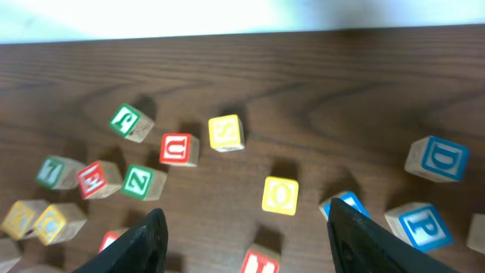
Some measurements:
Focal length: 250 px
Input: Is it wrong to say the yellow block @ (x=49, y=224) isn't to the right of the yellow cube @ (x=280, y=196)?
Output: no
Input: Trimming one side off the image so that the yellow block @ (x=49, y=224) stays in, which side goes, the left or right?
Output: right
